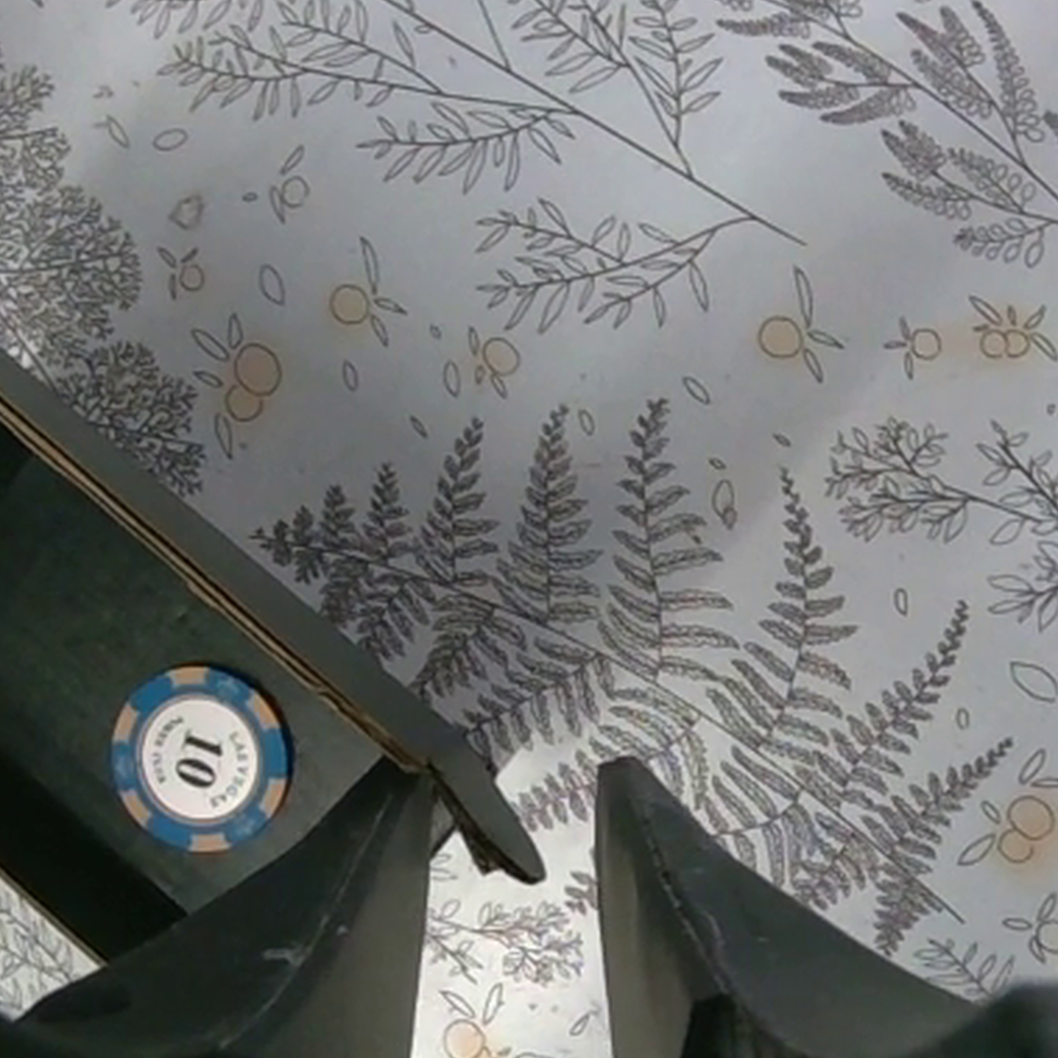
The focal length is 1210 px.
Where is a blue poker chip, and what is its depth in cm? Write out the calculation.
Pixel: (196, 735)
Opposite edges: (199, 665), (199, 852)
Size in the image = 852 - 665 = 187 px
Actual size ≈ 4.0 cm
Depth = focal length · actual size / size in the image = 1210 · 4.0 / 187 = 25.9 cm
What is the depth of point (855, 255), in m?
0.234
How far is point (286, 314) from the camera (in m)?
0.253
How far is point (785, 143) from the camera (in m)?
0.234
